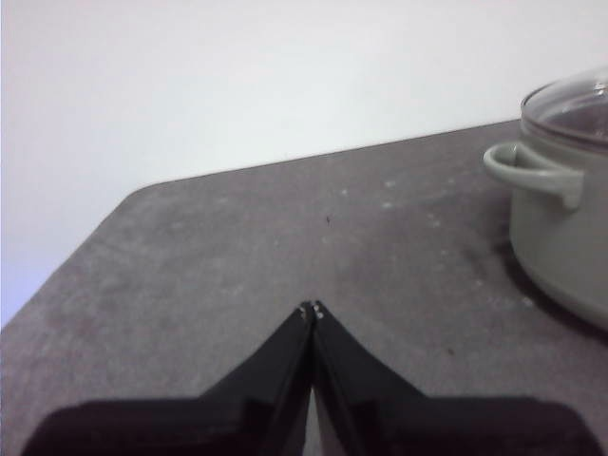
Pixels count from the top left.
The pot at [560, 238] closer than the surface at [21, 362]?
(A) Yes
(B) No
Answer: A
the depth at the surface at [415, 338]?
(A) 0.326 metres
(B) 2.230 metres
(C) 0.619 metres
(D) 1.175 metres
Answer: A
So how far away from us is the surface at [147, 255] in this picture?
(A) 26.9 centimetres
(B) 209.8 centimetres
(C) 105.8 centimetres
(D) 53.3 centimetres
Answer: D
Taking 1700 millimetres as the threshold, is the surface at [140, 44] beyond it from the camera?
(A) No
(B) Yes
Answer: A
